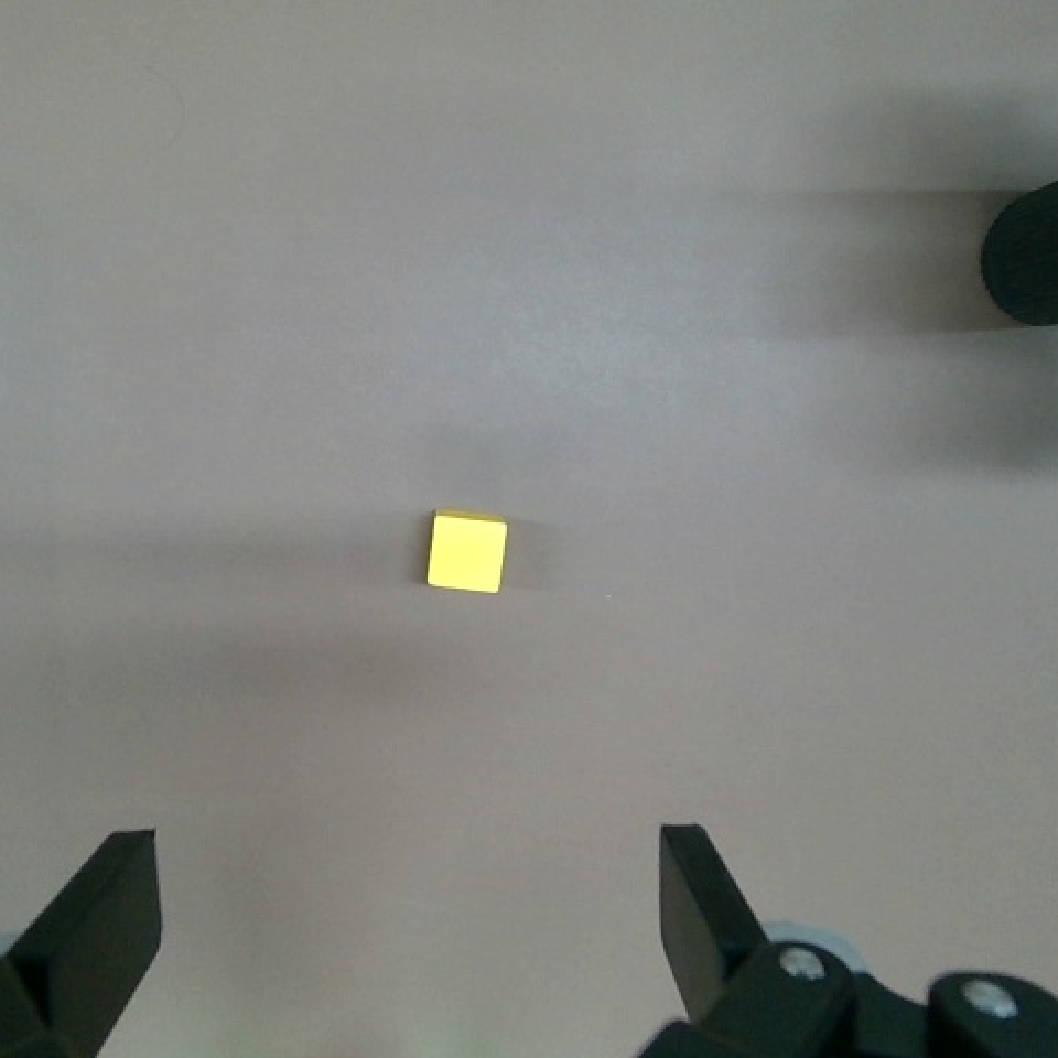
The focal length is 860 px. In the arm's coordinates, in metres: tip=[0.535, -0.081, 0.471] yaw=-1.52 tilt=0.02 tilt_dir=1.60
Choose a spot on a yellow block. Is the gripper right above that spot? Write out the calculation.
Yellow block: at (468, 541)
Spot straight below the gripper: (458, 547)
Error right in the image ≈ 0.007 m
Error up in the image ≈ 0.004 m
Image right, in the arm's axes = (cos(yaw), sin(yaw)) = (cos(-1.52), sin(-1.52)) = (0.051, -0.999)
Image up, in the arm's axes = (-sin(yaw), cos(yaw)) = (0.999, 0.051)
Move = error right × image right + error up × image up = 0.007 × (0.051, -0.999) + 0.004 × (0.999, 0.051) = (0.004, -0.007) m
Target = tip + move = (0.535, -0.081) + (0.004, -0.007) = (0.539, -0.088) m
Distance to move = √(0.004² + (-0.007)²) = 0.008 m
Lined up (within 0.02 m)? 0.008 < 0.02, so yes
